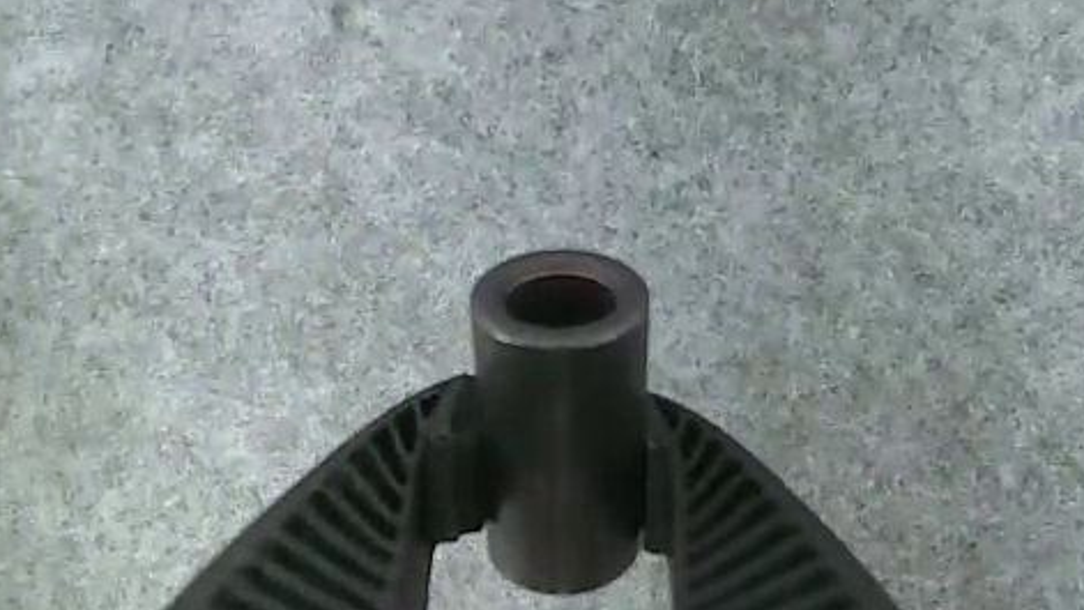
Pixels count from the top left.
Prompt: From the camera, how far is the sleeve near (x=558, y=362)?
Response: Maybe 0.110m.

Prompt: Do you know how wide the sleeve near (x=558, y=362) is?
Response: 0.019m wide.

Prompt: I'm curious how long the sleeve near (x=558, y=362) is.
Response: Around 0.043m long.

